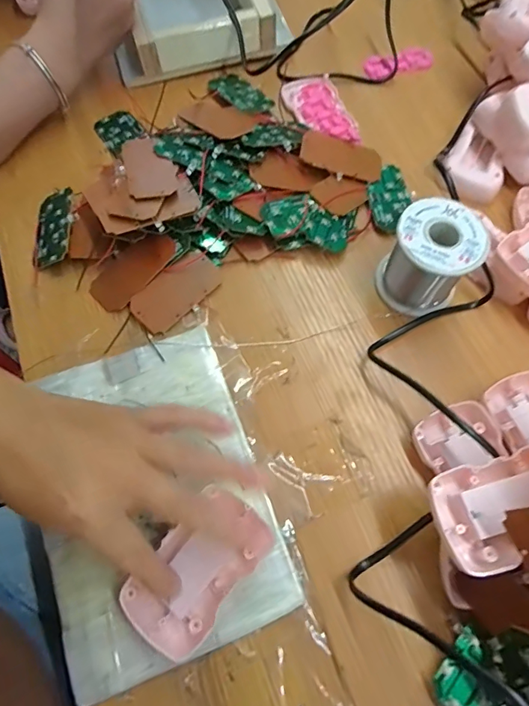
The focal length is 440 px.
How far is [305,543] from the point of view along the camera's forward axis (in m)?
0.284

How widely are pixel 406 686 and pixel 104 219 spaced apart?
14.51 inches

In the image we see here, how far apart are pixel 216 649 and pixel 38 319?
0.854 feet

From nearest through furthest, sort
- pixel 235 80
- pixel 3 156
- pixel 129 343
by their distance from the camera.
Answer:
pixel 129 343 → pixel 3 156 → pixel 235 80

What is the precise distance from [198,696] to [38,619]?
0.177 metres

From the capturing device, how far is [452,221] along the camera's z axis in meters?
0.307

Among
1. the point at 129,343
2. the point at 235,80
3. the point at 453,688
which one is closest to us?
the point at 453,688

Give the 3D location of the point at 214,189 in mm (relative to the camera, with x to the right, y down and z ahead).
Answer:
(-41, -135, 362)

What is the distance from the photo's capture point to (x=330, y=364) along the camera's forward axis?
331mm

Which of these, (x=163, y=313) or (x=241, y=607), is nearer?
(x=241, y=607)

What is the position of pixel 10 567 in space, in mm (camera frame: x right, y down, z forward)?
(-215, 181, 372)

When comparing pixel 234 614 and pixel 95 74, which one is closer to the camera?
pixel 234 614

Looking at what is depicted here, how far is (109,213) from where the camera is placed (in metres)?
0.333

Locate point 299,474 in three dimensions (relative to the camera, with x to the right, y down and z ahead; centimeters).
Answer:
(2.4, 8.2, 29.9)

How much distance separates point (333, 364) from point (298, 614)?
166 millimetres

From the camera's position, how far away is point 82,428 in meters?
0.233

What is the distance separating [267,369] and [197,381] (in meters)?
0.053

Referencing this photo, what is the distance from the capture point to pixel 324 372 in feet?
1.076

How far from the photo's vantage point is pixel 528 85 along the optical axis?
0.361 m

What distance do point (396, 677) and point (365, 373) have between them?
0.194 m

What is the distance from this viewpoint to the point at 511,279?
336mm

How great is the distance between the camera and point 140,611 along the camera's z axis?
10.02 inches

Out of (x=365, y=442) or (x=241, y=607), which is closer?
(x=241, y=607)
